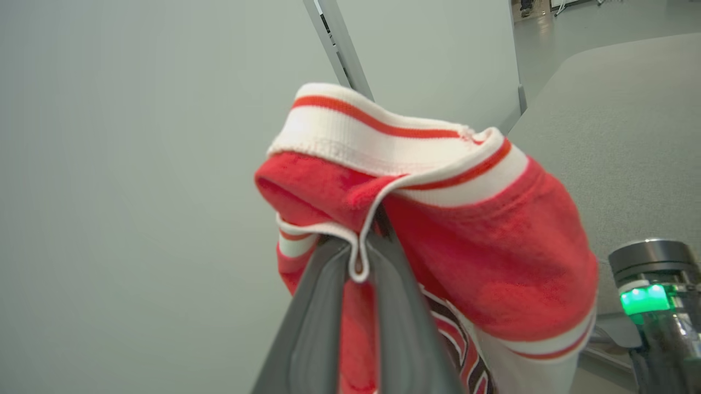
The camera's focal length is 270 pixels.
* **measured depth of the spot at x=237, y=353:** 0.616 m
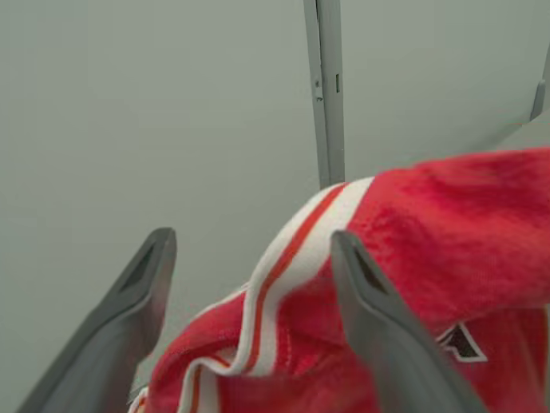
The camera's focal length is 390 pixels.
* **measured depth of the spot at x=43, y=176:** 0.509 m
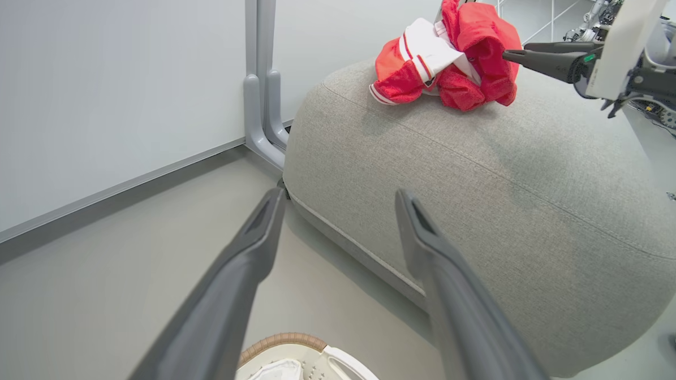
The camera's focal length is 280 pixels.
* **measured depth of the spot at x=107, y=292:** 0.437 m
